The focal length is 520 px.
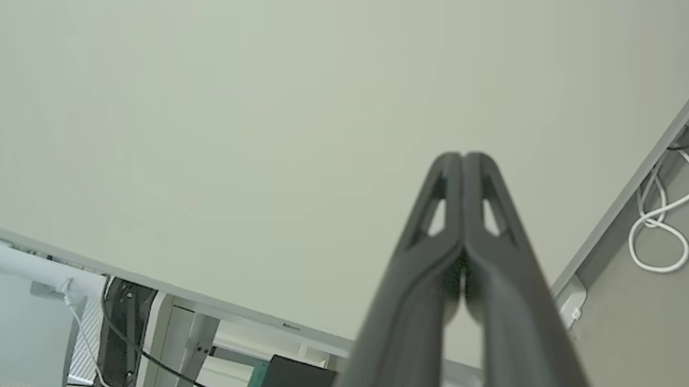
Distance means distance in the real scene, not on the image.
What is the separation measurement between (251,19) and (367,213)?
36.1 cm

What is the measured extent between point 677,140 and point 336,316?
0.716m

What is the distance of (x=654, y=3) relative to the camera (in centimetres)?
61.9

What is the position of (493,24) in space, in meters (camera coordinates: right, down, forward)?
(0.200, -0.233, 0.681)

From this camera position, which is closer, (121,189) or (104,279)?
(121,189)

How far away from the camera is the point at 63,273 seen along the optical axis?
1.324 meters

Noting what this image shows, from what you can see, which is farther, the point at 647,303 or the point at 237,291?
the point at 237,291

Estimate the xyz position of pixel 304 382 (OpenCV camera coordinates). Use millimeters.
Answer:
(-160, 802, 2396)

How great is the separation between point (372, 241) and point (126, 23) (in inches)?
19.61

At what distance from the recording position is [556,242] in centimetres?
87.9

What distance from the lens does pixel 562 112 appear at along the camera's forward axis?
0.736 metres

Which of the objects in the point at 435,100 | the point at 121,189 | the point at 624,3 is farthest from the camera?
the point at 121,189

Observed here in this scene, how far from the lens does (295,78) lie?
0.785m

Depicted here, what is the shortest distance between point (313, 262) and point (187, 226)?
22.2 centimetres

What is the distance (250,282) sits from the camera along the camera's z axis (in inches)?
41.02

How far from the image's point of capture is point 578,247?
87.7 centimetres

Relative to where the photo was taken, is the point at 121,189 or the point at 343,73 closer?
the point at 343,73

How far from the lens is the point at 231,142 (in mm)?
869

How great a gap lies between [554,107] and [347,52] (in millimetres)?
318

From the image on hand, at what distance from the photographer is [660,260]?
76.0cm

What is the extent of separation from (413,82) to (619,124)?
0.326 metres

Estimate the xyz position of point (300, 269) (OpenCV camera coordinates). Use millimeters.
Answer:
(-75, 137, 1005)

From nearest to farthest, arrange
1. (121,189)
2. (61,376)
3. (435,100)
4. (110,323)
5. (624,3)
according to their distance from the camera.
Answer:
(624,3)
(435,100)
(121,189)
(110,323)
(61,376)
